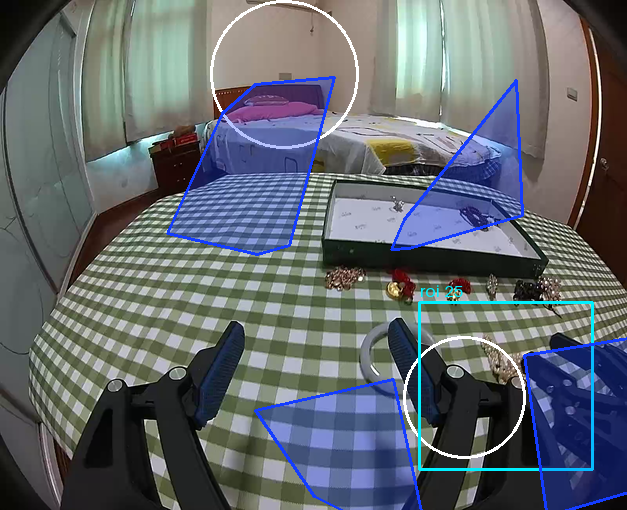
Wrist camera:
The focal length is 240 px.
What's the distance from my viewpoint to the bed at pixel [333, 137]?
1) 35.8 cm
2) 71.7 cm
2)
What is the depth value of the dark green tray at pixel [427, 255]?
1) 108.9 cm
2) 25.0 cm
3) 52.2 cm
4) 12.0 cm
2)
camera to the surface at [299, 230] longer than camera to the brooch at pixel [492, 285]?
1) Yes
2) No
1)
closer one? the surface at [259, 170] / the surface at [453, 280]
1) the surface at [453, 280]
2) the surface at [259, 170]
1)
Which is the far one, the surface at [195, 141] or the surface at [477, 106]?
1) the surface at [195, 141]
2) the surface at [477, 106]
1)
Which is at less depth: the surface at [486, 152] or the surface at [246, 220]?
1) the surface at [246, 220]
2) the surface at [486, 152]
1)
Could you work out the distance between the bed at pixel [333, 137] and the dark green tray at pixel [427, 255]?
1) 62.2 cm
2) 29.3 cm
1)
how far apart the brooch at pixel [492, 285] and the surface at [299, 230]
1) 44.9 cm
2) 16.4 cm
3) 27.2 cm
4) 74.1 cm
3)
